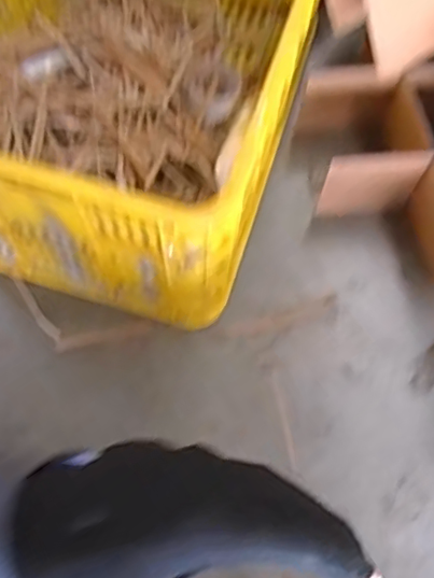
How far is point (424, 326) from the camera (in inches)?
33.41

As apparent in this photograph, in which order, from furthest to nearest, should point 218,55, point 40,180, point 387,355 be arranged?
point 218,55 > point 387,355 > point 40,180

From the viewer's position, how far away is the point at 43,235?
0.74 metres

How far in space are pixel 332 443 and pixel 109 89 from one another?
0.52 meters

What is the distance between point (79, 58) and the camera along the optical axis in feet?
2.57

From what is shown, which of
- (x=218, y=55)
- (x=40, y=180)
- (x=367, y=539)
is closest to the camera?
(x=40, y=180)

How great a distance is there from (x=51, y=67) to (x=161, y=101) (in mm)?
147

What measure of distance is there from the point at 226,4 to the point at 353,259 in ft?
1.58

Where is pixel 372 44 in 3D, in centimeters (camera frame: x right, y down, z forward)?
(18.9, -30.0, 76.1)

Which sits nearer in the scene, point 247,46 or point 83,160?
point 83,160

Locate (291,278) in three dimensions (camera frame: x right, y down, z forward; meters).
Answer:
(0.101, -0.016, 0.861)

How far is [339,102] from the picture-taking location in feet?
2.92

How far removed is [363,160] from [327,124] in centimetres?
16.6

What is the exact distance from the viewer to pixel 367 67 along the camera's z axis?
2.598ft

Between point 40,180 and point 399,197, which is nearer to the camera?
point 40,180

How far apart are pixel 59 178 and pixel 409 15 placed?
468mm

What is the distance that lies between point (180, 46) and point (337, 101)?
23.9cm

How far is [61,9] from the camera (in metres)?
0.94

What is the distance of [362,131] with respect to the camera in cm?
94.5

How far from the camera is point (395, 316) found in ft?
2.79

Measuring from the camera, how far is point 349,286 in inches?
33.83

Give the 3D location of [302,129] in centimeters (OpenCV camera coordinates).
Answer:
(12.5, -23.6, 91.9)

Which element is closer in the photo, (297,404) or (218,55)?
(297,404)
